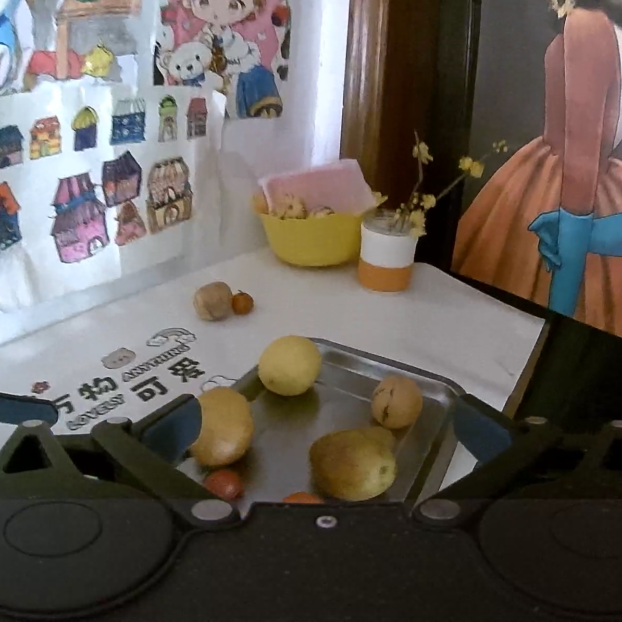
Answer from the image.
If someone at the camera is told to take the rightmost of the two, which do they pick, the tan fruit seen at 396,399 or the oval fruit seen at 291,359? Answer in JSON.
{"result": "the tan fruit"}

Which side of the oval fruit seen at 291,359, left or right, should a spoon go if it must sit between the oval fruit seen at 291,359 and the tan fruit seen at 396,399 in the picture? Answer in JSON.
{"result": "right"}

